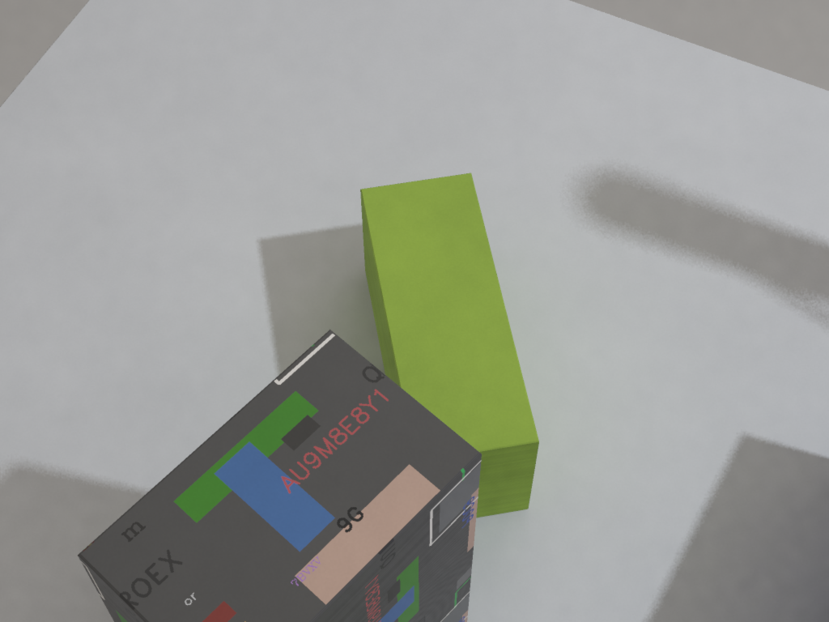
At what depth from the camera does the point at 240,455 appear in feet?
1.318

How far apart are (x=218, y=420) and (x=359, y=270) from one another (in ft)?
0.313

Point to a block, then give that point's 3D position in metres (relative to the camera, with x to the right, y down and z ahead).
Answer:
(450, 326), at (0.014, 0.006, 0.543)

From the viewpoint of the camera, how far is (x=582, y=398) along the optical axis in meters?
0.596

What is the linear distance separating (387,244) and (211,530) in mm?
200

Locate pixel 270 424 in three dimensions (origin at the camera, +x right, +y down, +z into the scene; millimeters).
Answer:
(-42, 33, 407)

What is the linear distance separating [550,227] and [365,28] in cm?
15.1

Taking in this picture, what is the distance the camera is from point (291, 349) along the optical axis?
60.9 centimetres

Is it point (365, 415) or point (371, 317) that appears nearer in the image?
point (365, 415)

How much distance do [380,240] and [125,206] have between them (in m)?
0.149

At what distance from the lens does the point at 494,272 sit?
1.823 ft

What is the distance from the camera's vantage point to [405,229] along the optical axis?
567 mm

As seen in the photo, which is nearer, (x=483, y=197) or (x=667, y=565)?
(x=667, y=565)

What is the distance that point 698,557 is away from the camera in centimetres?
55.9

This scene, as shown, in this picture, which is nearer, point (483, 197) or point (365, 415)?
point (365, 415)

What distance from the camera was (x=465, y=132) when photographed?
672 mm

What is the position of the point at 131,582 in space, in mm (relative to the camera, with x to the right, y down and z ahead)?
(-77, 74, 382)

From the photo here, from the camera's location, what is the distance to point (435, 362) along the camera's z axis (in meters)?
0.534
